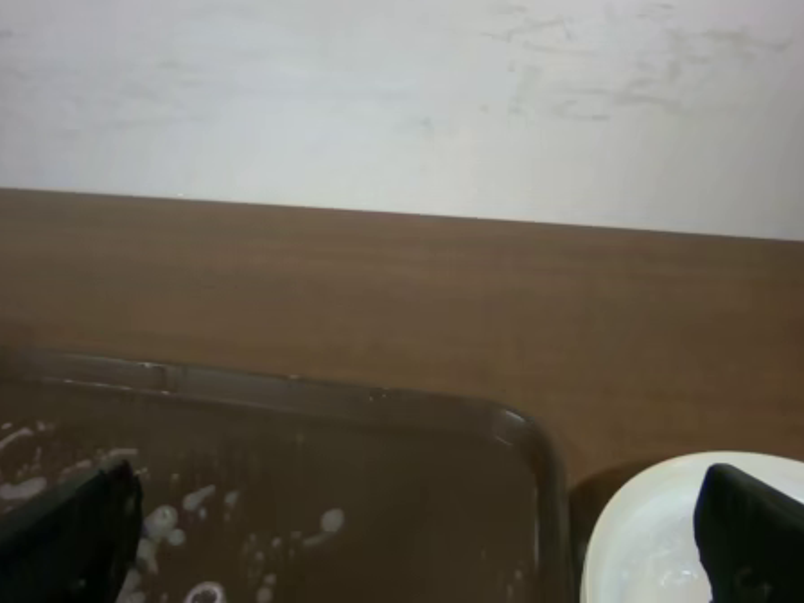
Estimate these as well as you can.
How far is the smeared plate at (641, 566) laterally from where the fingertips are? Right: 10.3 cm
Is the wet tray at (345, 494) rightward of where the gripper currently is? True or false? False
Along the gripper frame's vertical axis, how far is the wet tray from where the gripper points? Down: 15.9 cm
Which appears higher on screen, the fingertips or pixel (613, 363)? Pixel (613, 363)
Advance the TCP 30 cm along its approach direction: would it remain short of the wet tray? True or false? False
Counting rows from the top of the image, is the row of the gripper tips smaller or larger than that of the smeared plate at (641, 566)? Smaller
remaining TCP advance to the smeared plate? 11.4 cm
